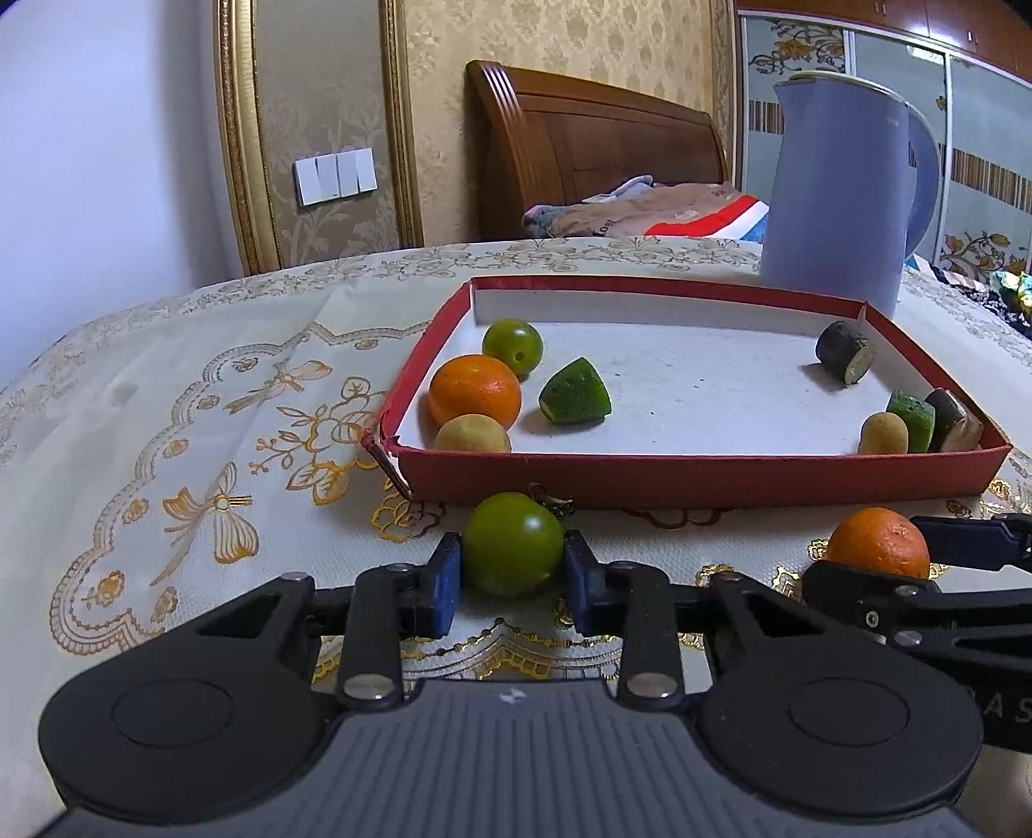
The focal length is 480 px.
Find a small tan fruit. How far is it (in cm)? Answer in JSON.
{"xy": [475, 432], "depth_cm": 19.1}
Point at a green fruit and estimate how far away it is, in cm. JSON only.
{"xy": [510, 539], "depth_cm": 13.9}
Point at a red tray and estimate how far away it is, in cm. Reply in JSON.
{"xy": [729, 411], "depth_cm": 24.1}
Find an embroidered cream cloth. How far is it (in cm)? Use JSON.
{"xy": [180, 455], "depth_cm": 22.9}
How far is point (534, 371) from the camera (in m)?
0.282
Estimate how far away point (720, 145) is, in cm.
209.8
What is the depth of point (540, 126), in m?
1.092
